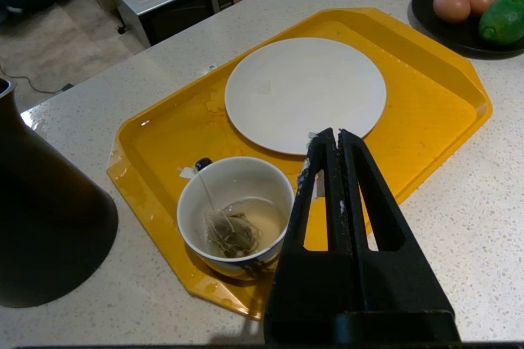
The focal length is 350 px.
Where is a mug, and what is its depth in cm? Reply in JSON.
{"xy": [239, 177], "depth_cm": 30.6}
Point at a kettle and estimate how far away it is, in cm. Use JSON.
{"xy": [36, 215], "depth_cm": 27.3}
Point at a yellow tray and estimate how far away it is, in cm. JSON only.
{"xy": [181, 131], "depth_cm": 43.7}
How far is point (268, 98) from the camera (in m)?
0.456
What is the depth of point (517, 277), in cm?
33.8
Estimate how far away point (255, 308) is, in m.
0.307
